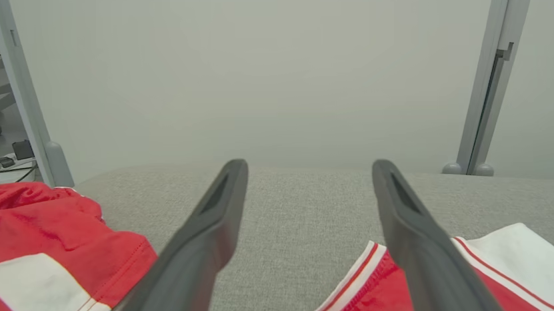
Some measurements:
point (x=259, y=227) or point (x=143, y=191) nearer to camera
Tell me briefly.
Point (x=259, y=227), by the look of it.
point (x=140, y=78) or point (x=17, y=144) nearer to camera
Tell me briefly.
Point (x=140, y=78), by the look of it.
point (x=21, y=172) or point (x=102, y=197) nearer to camera
Tell me briefly.
Point (x=102, y=197), by the look of it.
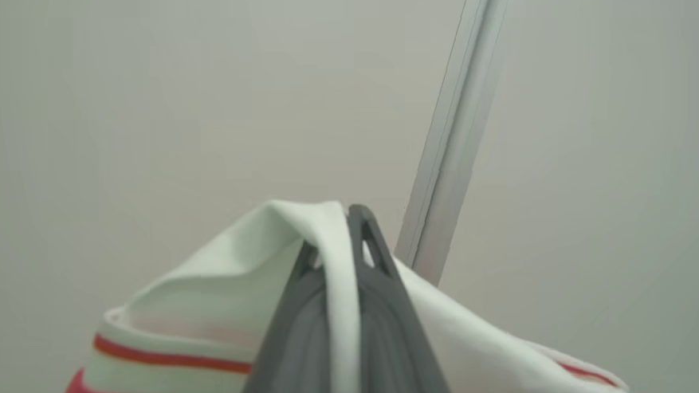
point (x=163, y=154) or the light metal strip seen at (x=458, y=100) nearer to camera
Tell me briefly.
Point (x=163, y=154), by the look of it.
point (x=664, y=383) or point (x=123, y=175) nearer to camera
Tell me briefly.
Point (x=123, y=175), by the look of it.
the pale wall seen at (x=44, y=76) or point (x=531, y=28) nearer to camera
Tell me briefly.
The pale wall seen at (x=44, y=76), by the look of it.
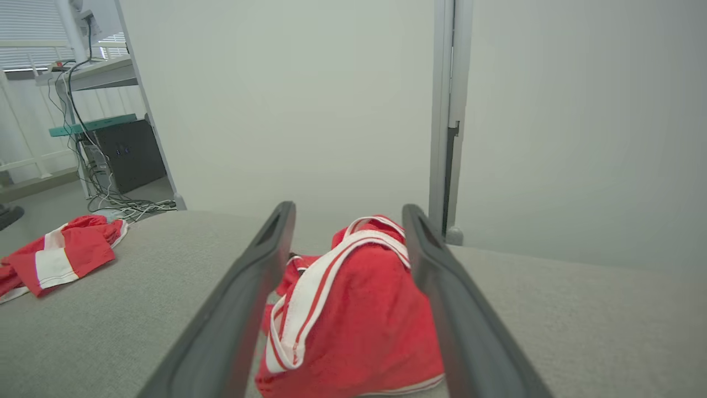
the dark cabinet seen at (x=130, y=155) or point (x=248, y=334) nearer to camera
Tell me briefly.
Point (x=248, y=334), by the look of it.
point (x=54, y=330) or point (x=147, y=146) nearer to camera
Tell me briefly.
Point (x=54, y=330), by the look of it.
point (x=575, y=377) or point (x=420, y=83) nearer to camera
Tell me briefly.
Point (x=575, y=377), by the look of it.
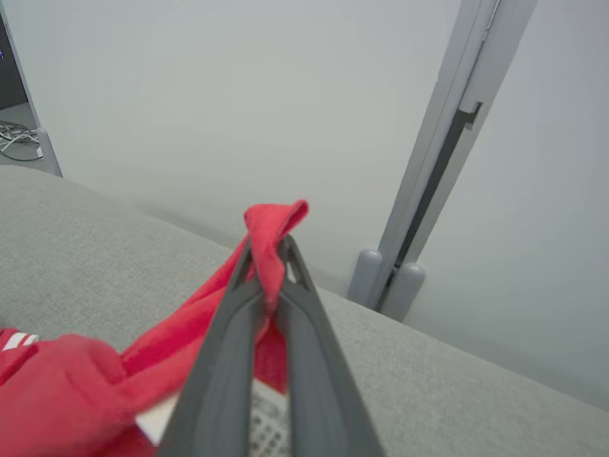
the table seen at (x=72, y=271) or point (x=30, y=69) nearer to camera
Tell me briefly.
The table seen at (x=72, y=271), by the look of it.
point (x=582, y=410) or point (x=121, y=68) nearer to camera
Tell me briefly.
Point (x=582, y=410), by the look of it.
point (x=606, y=421) or point (x=572, y=204) nearer to camera
Tell me briefly.
Point (x=606, y=421), by the look of it.
